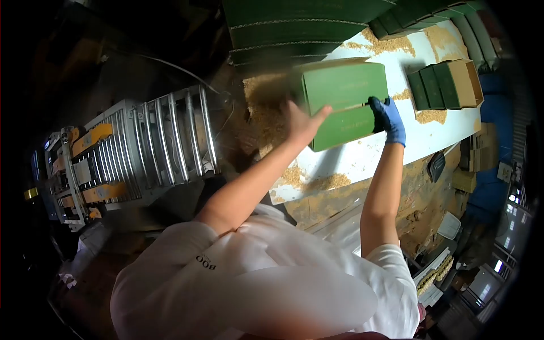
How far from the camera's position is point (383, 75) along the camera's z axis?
0.343 meters

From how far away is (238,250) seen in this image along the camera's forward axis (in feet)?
0.766

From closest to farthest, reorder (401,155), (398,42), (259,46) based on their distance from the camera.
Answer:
(259,46)
(401,155)
(398,42)

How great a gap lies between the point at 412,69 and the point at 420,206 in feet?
7.170

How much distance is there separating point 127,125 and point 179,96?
0.951ft

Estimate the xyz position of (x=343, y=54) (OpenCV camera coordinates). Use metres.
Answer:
(0.281, -0.438, 0.547)

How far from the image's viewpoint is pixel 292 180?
621mm

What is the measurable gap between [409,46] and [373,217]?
37.43 inches

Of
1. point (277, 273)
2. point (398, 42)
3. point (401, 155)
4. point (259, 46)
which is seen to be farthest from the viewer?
point (398, 42)

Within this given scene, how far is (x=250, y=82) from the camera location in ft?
1.730

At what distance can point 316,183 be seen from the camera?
2.094ft

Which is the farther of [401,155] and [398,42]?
[398,42]

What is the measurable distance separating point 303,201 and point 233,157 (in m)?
0.716

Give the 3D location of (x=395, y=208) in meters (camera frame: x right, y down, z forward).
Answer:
(0.297, 0.106, 0.335)

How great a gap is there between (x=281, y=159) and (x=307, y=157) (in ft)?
0.910

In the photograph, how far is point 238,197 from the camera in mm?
350

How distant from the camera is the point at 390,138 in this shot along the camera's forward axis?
38.4 cm

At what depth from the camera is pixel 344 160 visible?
633 millimetres

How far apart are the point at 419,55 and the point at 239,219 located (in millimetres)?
1195

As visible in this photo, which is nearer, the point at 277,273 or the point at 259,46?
the point at 277,273

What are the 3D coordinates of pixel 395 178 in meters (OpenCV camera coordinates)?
(0.303, 0.034, 0.352)

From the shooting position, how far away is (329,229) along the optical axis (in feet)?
4.670

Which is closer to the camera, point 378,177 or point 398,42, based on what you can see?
point 378,177
